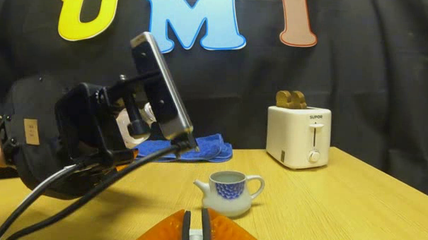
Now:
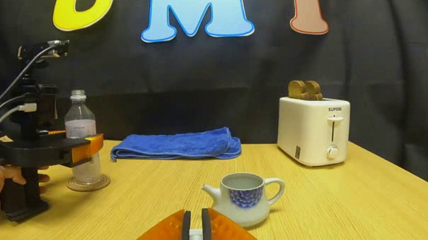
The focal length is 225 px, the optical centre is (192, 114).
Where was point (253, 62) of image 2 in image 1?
[245, 73]
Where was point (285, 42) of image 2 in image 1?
[275, 54]
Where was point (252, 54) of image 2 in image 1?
[244, 65]
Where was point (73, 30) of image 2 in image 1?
[78, 40]
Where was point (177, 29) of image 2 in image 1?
[174, 42]
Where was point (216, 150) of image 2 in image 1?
[208, 153]
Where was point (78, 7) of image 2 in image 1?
[82, 18]
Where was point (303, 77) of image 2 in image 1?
[290, 87]
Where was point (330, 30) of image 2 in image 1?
[318, 42]
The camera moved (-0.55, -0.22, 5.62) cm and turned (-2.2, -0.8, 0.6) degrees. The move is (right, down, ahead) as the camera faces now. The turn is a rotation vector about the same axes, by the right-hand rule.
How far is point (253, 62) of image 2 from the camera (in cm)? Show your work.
Match in image 1: (245, 73)
Lens distortion: too large to triangulate
Depth by eye ≈ 64.6 cm
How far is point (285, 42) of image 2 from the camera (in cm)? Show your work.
Match in image 1: (275, 54)
Lens distortion: too large to triangulate
Depth by eye ≈ 63.0 cm
